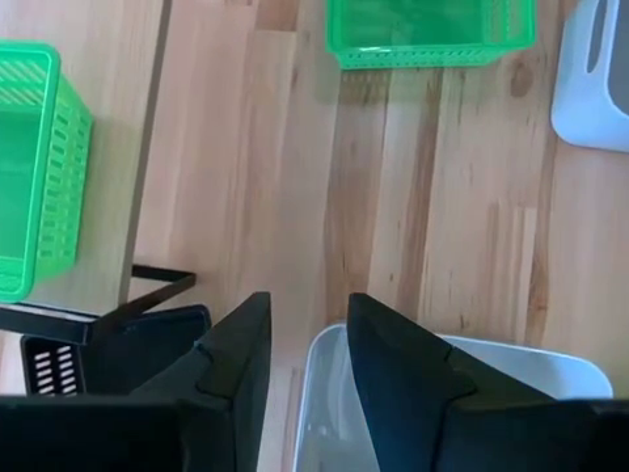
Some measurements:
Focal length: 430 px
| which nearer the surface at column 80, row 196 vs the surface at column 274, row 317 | The surface at column 80, row 196 |
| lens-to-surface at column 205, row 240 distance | 37.5 centimeters |
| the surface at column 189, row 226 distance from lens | 37.6 centimeters |
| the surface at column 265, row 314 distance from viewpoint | 9.1 centimeters |
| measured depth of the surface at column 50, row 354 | 34.0 centimeters |
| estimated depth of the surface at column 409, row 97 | 38.0 centimeters |
